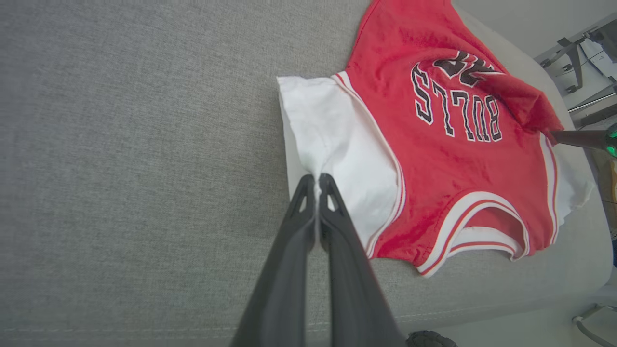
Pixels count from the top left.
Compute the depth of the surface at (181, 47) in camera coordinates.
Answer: 160 mm
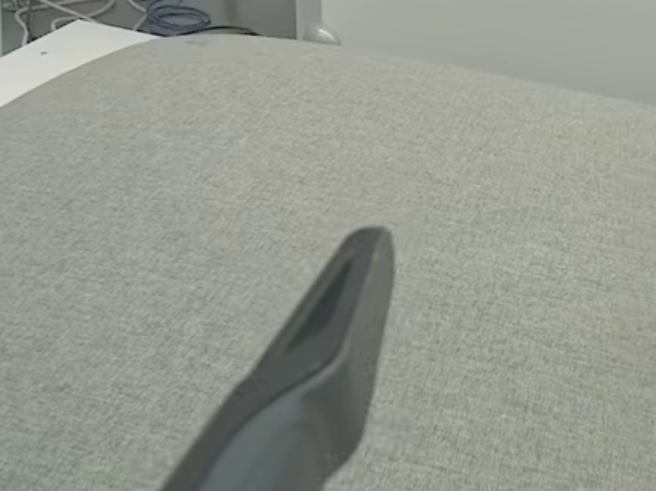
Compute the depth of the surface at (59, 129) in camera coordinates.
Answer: 406 mm
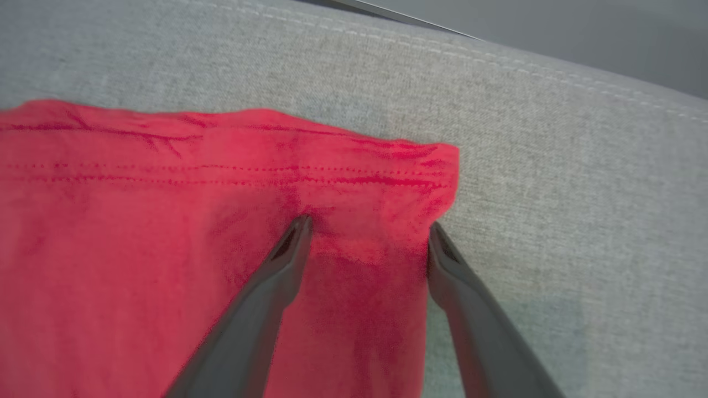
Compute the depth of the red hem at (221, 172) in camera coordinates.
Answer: 109 mm
